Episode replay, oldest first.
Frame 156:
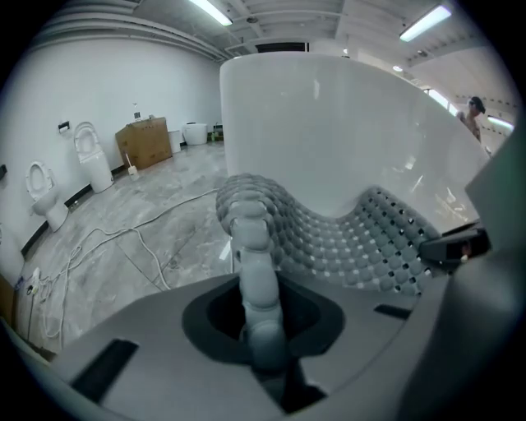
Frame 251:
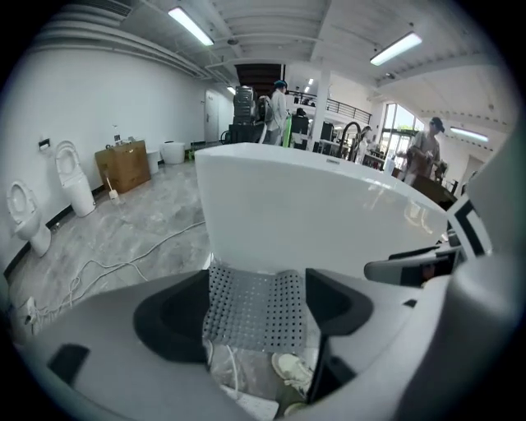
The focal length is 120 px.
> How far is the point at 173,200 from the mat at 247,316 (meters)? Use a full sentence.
The distance of the point at 173,200 from the mat at 247,316 is about 1.234 metres.
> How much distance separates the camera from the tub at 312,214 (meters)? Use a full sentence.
The distance from the camera to the tub at 312,214 comes out to 0.404 metres.
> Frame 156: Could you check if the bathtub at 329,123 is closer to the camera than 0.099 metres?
no
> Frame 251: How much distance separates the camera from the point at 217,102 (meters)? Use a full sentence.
The scene depth at the point at 217,102 is 3.824 metres.
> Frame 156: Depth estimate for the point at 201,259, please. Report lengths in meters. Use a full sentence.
From the lens, the point at 201,259 is about 0.385 metres away.
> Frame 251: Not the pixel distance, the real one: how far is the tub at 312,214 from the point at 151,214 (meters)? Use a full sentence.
The tub at 312,214 and the point at 151,214 are 1.250 metres apart.
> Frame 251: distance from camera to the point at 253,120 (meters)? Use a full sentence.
The distance from the camera to the point at 253,120 comes out to 2.873 metres.
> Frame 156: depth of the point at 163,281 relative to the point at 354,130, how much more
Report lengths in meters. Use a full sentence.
The additional distance from the camera to the point at 163,281, beyond the point at 354,130, is 0.100 metres.
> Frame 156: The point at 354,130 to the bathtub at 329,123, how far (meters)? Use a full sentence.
A straight line from the point at 354,130 to the bathtub at 329,123 would be 0.057 metres long.
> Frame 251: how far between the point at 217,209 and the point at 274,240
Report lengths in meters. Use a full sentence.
The 3D distance between the point at 217,209 and the point at 274,240 comes to 0.261 metres.
